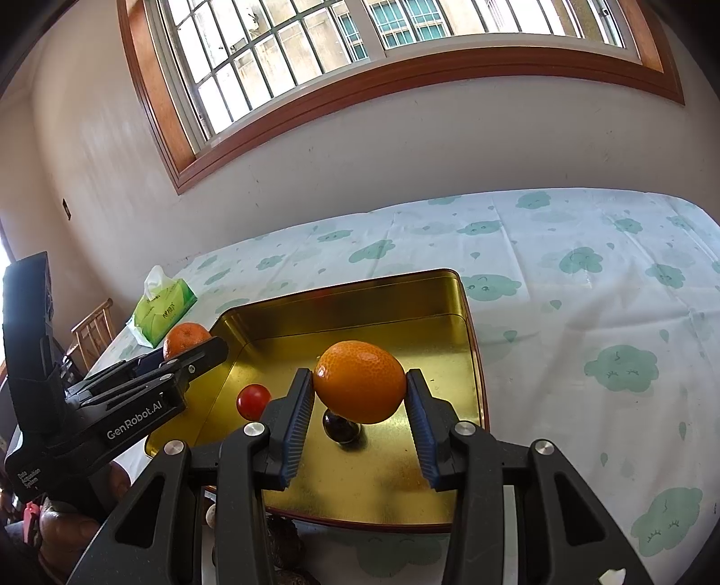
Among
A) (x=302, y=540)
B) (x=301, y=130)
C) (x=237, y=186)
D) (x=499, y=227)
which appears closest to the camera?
(x=302, y=540)

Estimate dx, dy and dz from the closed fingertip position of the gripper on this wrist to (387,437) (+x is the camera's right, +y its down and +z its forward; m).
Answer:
(0.018, 0.050, 0.038)

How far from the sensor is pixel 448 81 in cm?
38.4

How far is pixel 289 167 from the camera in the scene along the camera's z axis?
626 mm

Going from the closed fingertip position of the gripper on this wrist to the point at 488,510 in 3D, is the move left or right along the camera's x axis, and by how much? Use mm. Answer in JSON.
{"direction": "right", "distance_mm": 28}

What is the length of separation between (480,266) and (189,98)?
3.639 ft

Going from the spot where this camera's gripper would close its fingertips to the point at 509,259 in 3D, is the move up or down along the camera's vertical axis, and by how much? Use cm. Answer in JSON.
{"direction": "up", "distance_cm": 8.7}

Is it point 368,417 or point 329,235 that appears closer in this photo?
point 368,417

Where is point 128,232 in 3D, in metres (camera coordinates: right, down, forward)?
(-1.222, -0.390, 1.049)

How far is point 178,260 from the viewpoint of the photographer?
103.1 centimetres

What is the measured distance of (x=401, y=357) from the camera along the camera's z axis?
8.57 inches

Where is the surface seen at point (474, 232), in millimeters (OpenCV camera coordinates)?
(154, -98, 337)

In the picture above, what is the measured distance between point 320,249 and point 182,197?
2.394ft

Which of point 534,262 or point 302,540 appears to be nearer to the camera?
point 302,540

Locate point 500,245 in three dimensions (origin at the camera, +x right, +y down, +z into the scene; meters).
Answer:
(0.168, -0.072, 0.294)

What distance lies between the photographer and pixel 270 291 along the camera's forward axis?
0.387 meters

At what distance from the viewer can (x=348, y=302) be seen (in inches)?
9.61

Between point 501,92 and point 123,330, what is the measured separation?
3.393ft

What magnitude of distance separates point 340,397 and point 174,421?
18.3 cm

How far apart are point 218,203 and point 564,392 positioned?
94.1cm

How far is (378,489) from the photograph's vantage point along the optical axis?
0.140m

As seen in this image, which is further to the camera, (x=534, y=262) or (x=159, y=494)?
(x=534, y=262)

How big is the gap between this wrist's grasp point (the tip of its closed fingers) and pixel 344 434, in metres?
0.059

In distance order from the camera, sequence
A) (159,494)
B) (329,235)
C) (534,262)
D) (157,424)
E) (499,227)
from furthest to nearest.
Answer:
(329,235)
(499,227)
(534,262)
(157,424)
(159,494)

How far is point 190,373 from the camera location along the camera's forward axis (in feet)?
0.463

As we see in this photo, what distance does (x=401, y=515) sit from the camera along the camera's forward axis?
0.122 metres

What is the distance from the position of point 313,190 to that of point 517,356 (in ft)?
2.032
